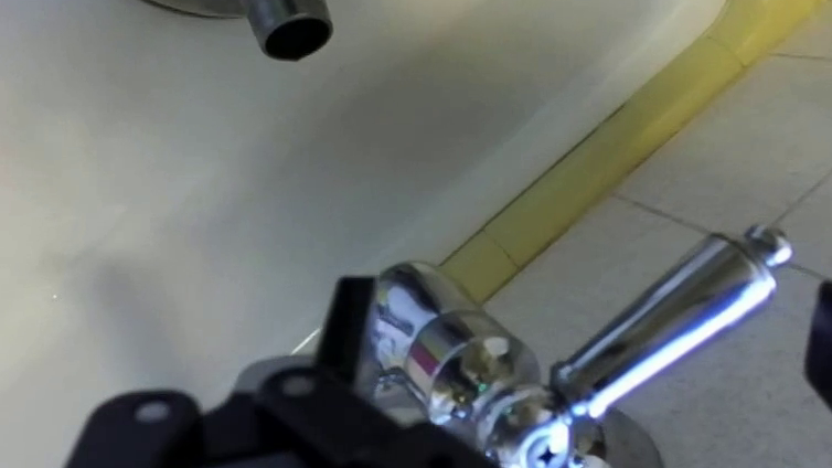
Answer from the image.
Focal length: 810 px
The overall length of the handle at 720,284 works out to 63 millimetres.
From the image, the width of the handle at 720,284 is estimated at 17 millimetres.
